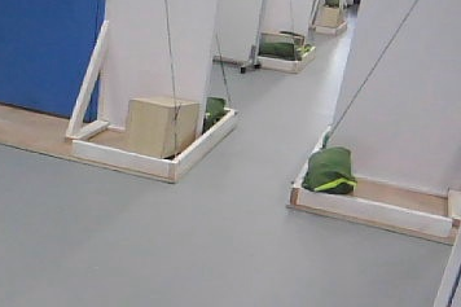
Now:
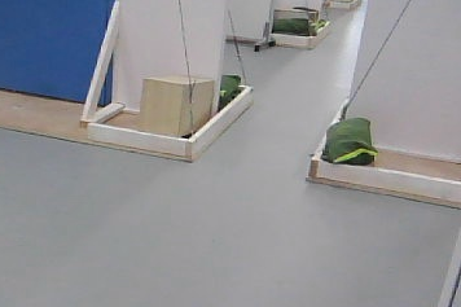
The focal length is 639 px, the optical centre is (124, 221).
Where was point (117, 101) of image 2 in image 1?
[102, 118]
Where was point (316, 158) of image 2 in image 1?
[297, 186]
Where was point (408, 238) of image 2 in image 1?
[385, 270]
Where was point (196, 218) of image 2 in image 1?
[176, 241]
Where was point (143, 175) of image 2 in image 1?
[125, 195]
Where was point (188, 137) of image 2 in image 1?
[171, 159]
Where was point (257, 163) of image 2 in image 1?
[239, 187]
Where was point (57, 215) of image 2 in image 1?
[38, 233]
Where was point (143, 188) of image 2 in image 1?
[125, 208]
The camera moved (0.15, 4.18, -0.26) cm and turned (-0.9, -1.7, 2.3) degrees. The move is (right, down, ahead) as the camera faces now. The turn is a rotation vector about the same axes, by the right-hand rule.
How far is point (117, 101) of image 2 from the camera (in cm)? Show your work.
Match in image 1: (102, 118)
Lens distortion: small
With the camera's turn undone = (102, 118) rotated by (0.9, 1.7, -2.3) degrees = (117, 108)
Shift in y = 108 - 101 = 7 px, too small to triangulate
Estimated depth ~ 348.4 cm
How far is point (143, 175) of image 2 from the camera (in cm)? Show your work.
Match in image 1: (125, 195)
Lens distortion: small
With the camera's turn undone = (125, 195) rotated by (0.9, 1.7, -2.3) degrees = (143, 185)
Shift in y = 185 - 175 = 10 px
Pixels from centre = 185 - 221 = -36 px
Depth = (focal length * move down - pixels from centre * move ahead) / shift = (639 * 4.18 - (-36) * (-0.26)) / 10 = (2671.02 - 9.36) / 10 = 2661.66 / 10 = 266.2 cm
